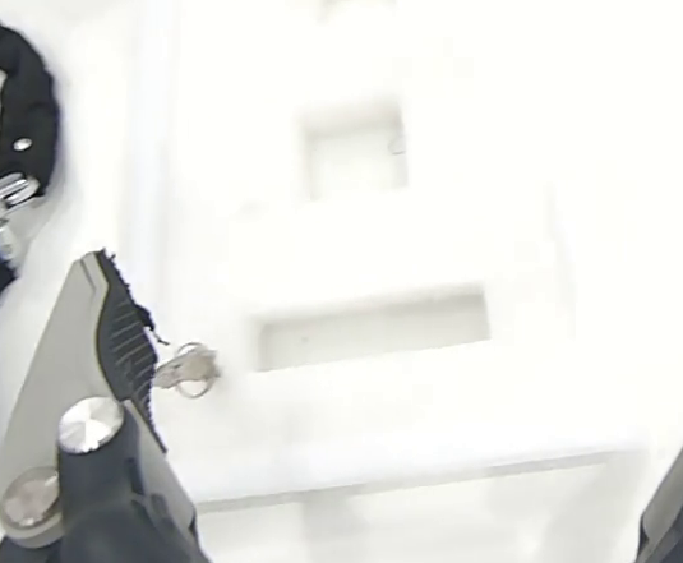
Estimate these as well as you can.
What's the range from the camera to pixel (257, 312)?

10.8 in

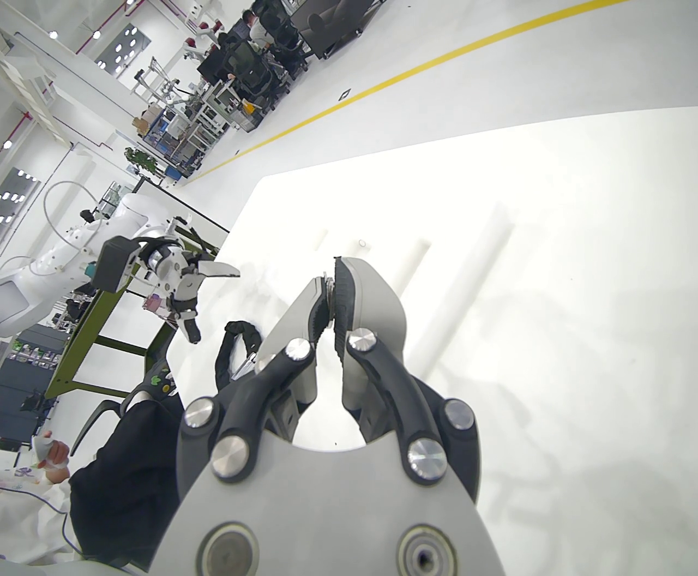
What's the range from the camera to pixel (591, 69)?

34.5 in

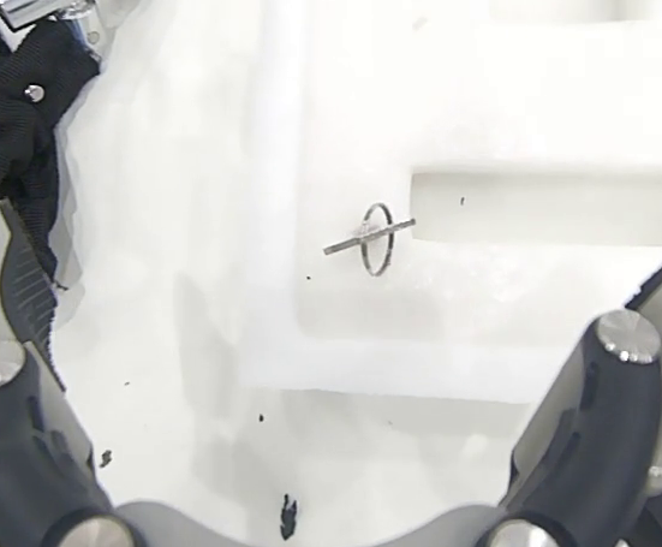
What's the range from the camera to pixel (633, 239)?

6.9 in

